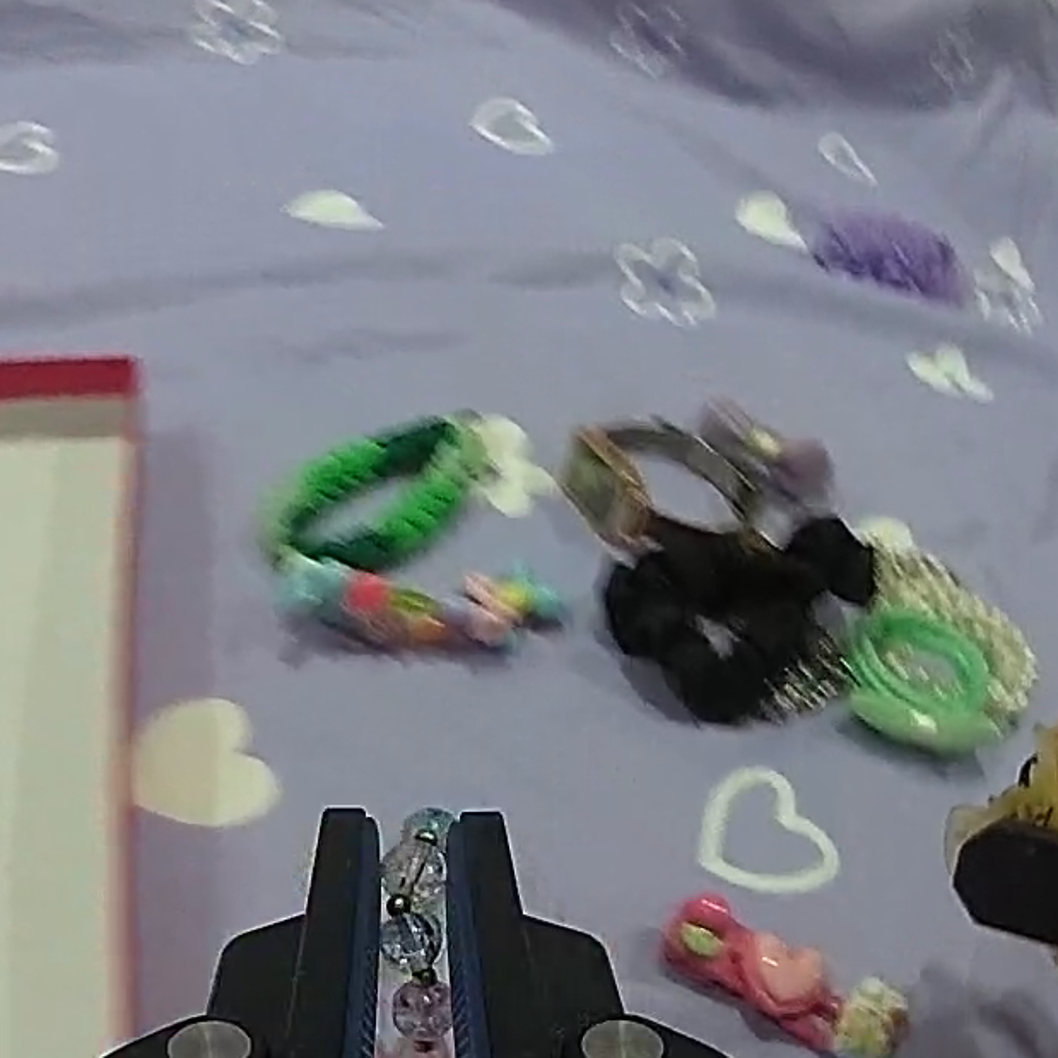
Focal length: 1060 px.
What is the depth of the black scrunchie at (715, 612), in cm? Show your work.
Actual size ~ 5.2 cm
Edges: (671, 528), (804, 656)
Apparent size = sqrt((804 - 671)**2 + (656 - 528)**2) = 185 px
Depth = focal length * actual size / apparent size = 1060 * 5.2 / 185 = 29.8 cm
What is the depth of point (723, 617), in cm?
28.3
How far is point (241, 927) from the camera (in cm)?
21.5
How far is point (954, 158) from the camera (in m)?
0.613
